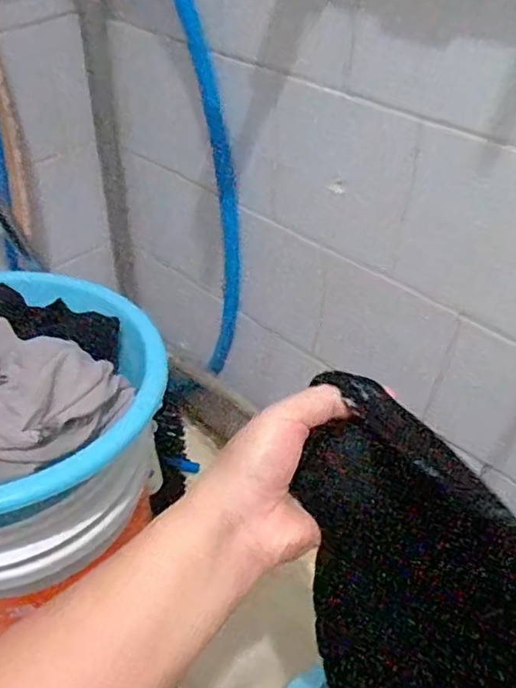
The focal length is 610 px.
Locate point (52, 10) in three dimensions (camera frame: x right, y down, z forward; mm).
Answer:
(-234, -377, 704)

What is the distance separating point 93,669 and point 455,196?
44.2cm

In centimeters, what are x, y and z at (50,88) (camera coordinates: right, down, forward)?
(-24.7, -30.2, 73.0)

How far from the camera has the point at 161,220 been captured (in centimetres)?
84.3

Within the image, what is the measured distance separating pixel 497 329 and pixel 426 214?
118 mm

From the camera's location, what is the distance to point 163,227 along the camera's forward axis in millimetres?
849

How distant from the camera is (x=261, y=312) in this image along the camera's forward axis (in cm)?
75.3

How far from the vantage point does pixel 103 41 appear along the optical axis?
0.694 m

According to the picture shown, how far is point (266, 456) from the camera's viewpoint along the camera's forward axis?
1.019 feet

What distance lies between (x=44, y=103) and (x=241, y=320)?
352mm

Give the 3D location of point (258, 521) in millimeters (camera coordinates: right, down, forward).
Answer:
(0, 90, 307)

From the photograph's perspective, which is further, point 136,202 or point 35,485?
point 136,202

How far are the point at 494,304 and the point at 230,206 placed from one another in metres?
0.306

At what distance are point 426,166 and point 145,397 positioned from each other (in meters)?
0.307

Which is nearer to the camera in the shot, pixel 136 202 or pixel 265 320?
pixel 265 320

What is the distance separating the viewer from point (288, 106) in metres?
0.596

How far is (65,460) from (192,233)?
44.5 cm

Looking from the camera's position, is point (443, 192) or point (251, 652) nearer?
point (443, 192)

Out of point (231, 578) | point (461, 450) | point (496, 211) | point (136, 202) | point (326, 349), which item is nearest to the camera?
point (231, 578)

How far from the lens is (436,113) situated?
0.497 meters

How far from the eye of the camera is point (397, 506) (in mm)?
372

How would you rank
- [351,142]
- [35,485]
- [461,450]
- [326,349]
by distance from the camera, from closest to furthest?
1. [35,485]
2. [351,142]
3. [461,450]
4. [326,349]

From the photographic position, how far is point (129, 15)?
671 mm
